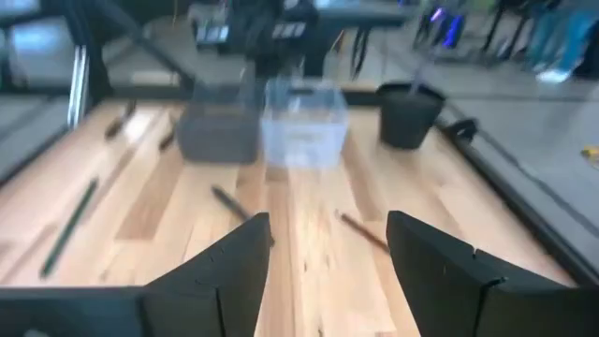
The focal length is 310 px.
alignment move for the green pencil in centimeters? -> The offset is 27.0 centimeters left and 13.9 centimeters down.
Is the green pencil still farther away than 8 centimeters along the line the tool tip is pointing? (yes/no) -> yes
